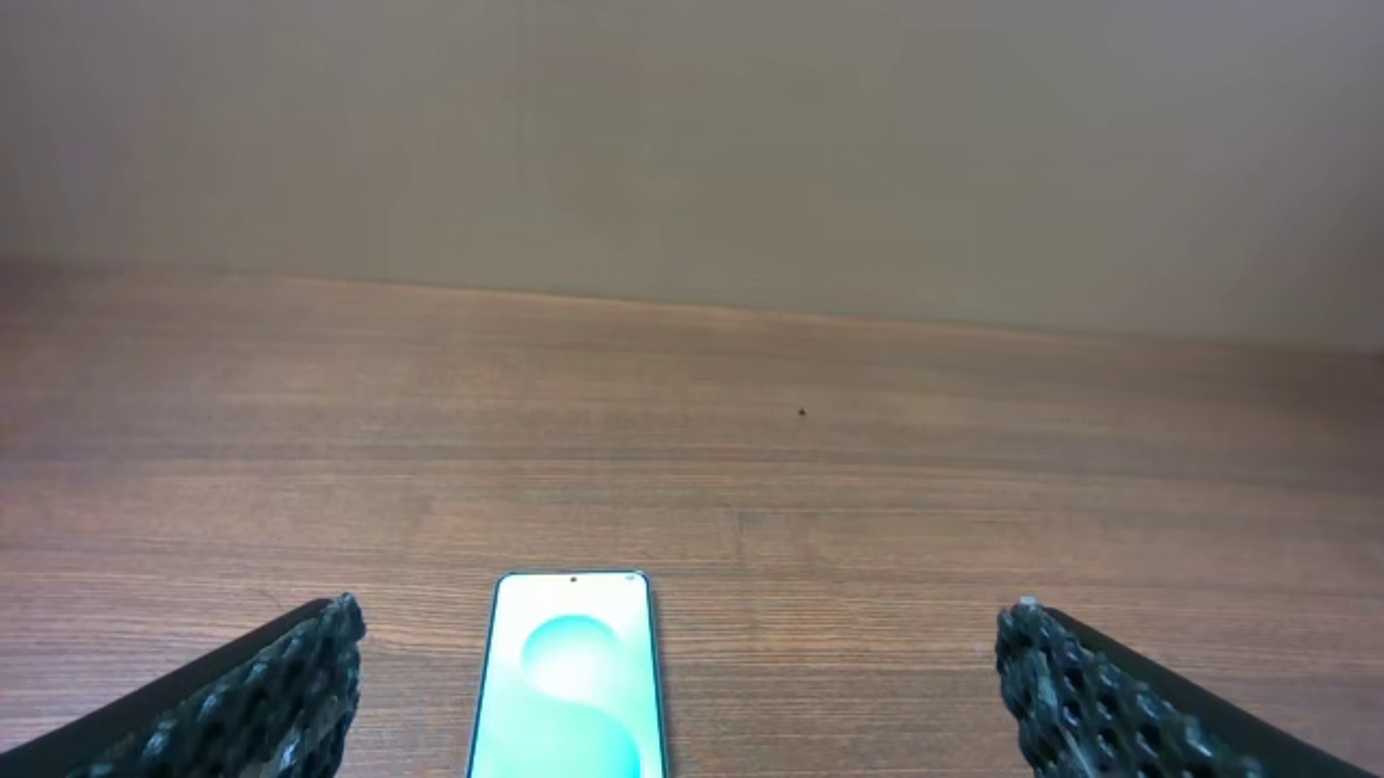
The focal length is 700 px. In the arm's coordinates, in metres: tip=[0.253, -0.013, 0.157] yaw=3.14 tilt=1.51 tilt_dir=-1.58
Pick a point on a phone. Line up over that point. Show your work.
Phone: pixel (569, 705)
Spot straight below the gripper: below the picture
Gap right in the picture ≈ -0.028 m
Gap up in the picture ≈ 0.104 m
Picture right, in the arm's axes = (cos(yaw), sin(yaw)) = (cos(3.14), sin(3.14)) = (-1.000, 0.002)
Picture up, in the arm's axes = (-sin(yaw), cos(yaw)) = (-0.002, -1.000)
Move = gap right · picture right + gap up · picture up = -0.028 · (-1.000, 0.002) + 0.104 · (-0.002, -1.000) = (0.028, -0.104) m
Target = tip + move = (0.253, -0.013) + (0.028, -0.104) = (0.281, -0.117) m
Length of the move = √(0.028² + (-0.104)²) = 0.108 m
Lined up before the move (within 0.02 m)? 0.108 ≥ 0.02, so no
